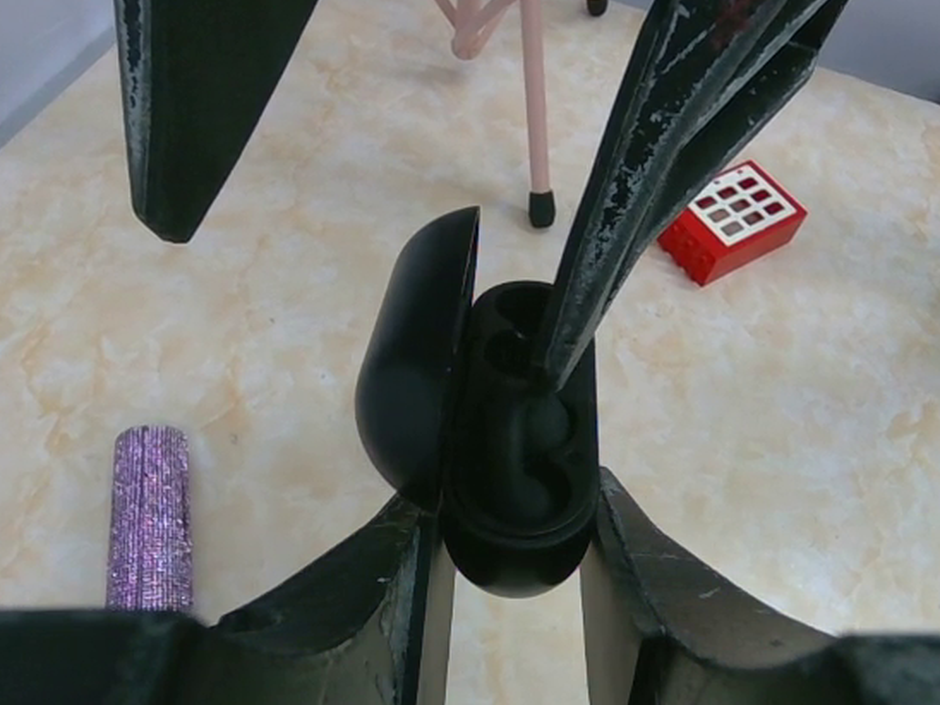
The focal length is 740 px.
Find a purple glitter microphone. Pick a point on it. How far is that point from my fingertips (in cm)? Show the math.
Where the fingertips would meet: pixel (514, 486), depth ≈ 14.9 cm
Purple glitter microphone: pixel (151, 570), depth ≈ 35.6 cm
Forward = object depth - fingertip depth = 35.6 - 14.9 = 20.7 cm
Right of the fingertips ≈ -17.5 cm
Down from the fingertips ≈ 6.8 cm
Distance = √(forward² + right² + down²) = √(20.7² + (-17.5)² + 6.8²) = 27.9 cm
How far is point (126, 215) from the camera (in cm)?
51.0
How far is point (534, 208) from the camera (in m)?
0.54
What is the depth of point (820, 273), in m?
0.56
